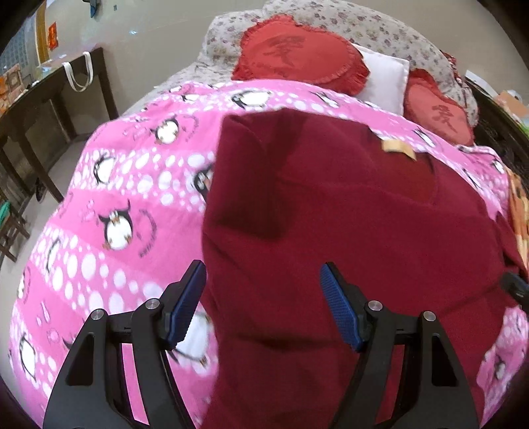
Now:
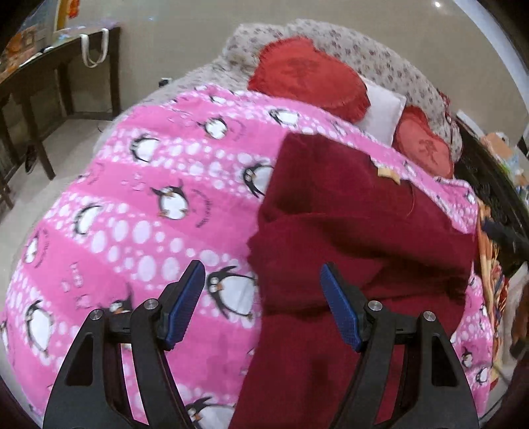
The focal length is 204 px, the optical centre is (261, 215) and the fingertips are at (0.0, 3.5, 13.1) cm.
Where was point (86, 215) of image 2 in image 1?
[53, 250]
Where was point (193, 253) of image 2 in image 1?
[136, 286]
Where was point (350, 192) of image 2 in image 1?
[343, 180]
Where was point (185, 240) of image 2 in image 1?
[128, 272]
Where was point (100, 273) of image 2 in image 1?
[61, 309]
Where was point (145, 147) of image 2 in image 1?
[105, 168]
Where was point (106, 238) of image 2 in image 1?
[63, 275]
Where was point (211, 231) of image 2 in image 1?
[155, 258]
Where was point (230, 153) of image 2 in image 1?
[180, 158]
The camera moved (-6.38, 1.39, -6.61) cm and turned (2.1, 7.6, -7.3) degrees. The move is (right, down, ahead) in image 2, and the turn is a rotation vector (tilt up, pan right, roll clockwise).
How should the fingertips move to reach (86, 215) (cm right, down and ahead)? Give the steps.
Match in image 1: (53, 250)
Lens distortion: too large to triangulate
Estimated depth ≈ 16.9 cm
Right of the camera ≈ -20.1 cm
Down from the camera ≈ -0.1 cm
Offset = (right, down, depth) − fingertips = (-20.1, -0.1, 16.9) − (0.0, 3.5, 13.1) = (-20.1, -3.6, 3.8) cm
Would closing now pinch that exact spot? no
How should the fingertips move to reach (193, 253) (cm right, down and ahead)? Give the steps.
Match in image 1: (136, 286)
Lens distortion: too large to triangulate
Estimated depth ≈ 18.9 cm
Right of the camera ≈ -6.7 cm
Down from the camera ≈ 3.7 cm
Offset = (right, down, depth) − fingertips = (-6.7, 3.7, 18.9) − (0.0, 3.5, 13.1) = (-6.7, 0.2, 5.8) cm
Would closing now pinch that exact spot? no
